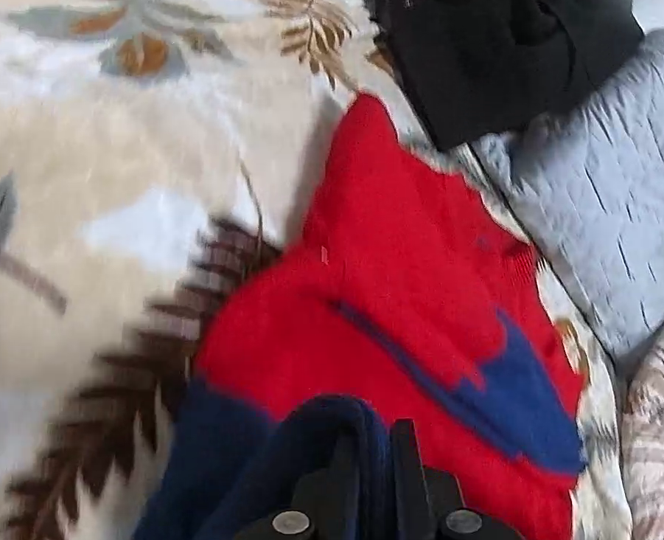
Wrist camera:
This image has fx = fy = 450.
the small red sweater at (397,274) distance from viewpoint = 26.8 centimetres
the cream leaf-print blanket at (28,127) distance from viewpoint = 15.0 centimetres
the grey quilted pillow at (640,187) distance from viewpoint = 50.3 centimetres
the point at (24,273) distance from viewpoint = 13.7 centimetres
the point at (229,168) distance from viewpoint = 23.3 centimetres
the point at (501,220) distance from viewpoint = 49.9 centimetres
